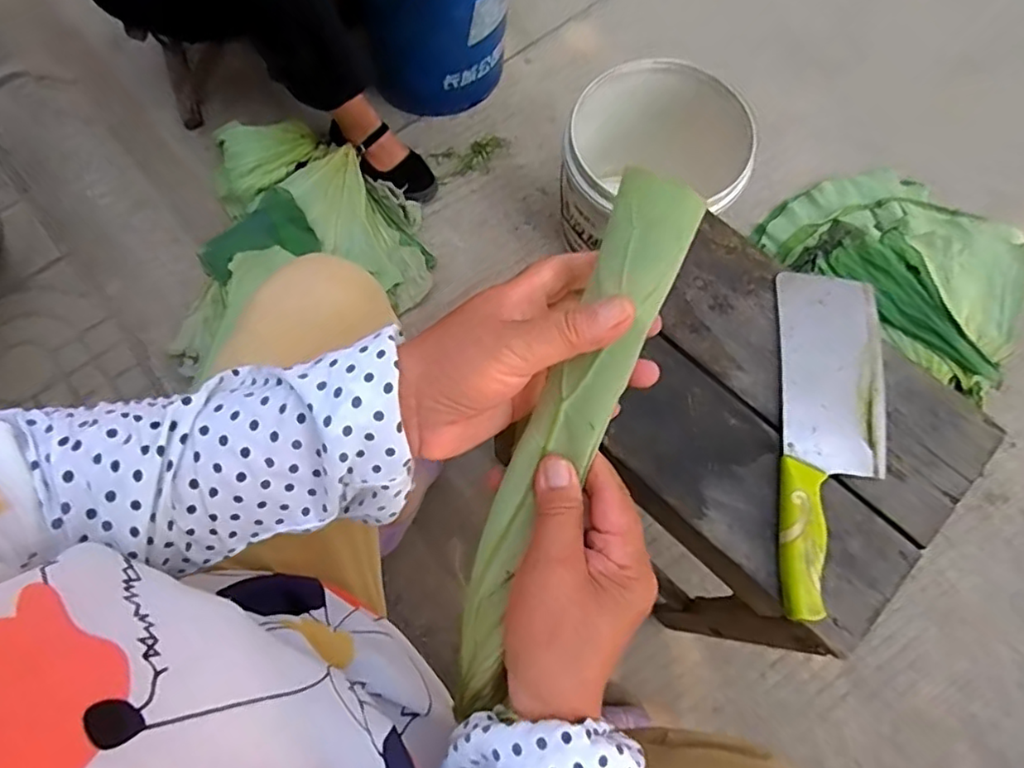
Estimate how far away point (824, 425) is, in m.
0.474
